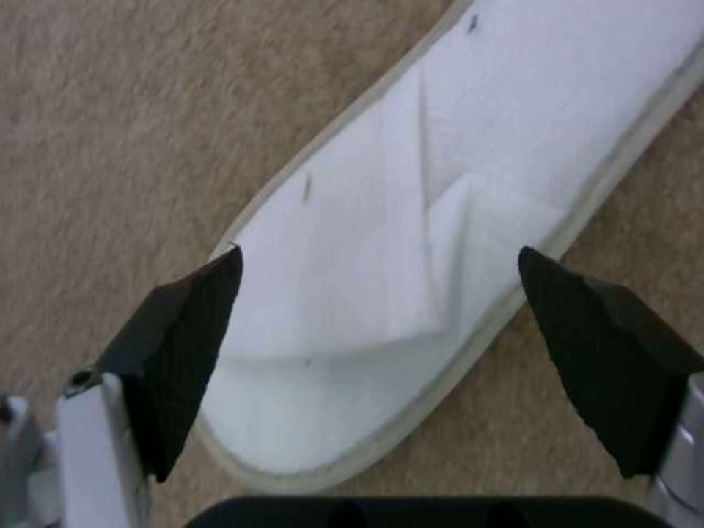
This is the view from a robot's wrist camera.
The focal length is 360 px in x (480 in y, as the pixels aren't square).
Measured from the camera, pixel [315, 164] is 0.17 m away.
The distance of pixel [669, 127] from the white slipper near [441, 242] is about 0.09 m.
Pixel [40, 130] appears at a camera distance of 0.24 m.
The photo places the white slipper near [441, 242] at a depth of 0.15 m.
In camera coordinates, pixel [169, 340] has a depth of 0.08 m.
